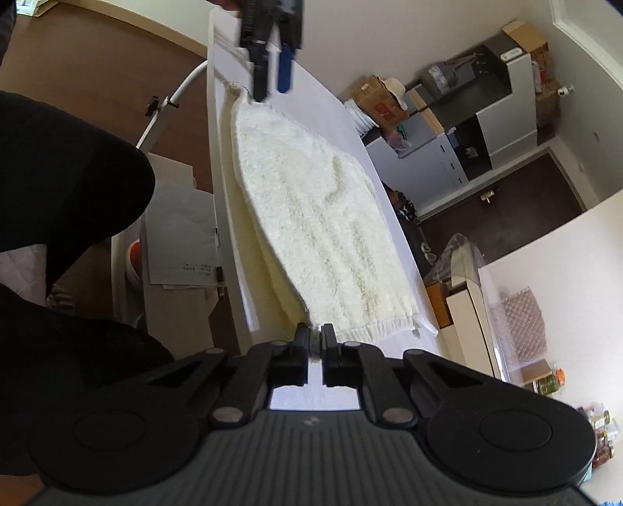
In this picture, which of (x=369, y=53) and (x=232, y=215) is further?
(x=369, y=53)

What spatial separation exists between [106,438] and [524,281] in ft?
6.51

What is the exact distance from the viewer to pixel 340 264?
214 mm

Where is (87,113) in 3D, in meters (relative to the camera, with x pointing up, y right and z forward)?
(0.545, -0.819, 0.689)

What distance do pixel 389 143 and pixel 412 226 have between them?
1.37 m

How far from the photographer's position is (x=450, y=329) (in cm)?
43.5

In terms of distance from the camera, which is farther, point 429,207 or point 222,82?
point 429,207

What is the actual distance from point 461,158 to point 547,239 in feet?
6.28

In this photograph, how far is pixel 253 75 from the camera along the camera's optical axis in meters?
0.22

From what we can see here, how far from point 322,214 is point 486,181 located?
141.07 inches

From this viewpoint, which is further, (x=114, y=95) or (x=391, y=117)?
(x=391, y=117)

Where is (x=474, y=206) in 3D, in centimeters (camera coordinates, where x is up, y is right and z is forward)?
(70.8, 197.6, 310.7)

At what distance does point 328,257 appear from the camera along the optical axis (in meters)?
0.20

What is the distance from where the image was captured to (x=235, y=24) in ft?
1.07

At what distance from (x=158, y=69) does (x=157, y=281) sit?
132.1 cm

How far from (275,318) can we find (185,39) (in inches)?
77.75

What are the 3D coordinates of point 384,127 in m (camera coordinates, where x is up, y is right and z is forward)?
(1.087, 0.564, 2.059)

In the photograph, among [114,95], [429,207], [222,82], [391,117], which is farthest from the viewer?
[429,207]

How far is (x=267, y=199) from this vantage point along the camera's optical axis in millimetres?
178

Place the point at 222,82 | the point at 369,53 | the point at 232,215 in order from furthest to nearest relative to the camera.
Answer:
the point at 369,53
the point at 222,82
the point at 232,215

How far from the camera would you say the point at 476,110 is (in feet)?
6.49

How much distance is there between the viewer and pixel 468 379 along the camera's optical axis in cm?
6.7

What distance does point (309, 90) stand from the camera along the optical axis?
43.7 cm
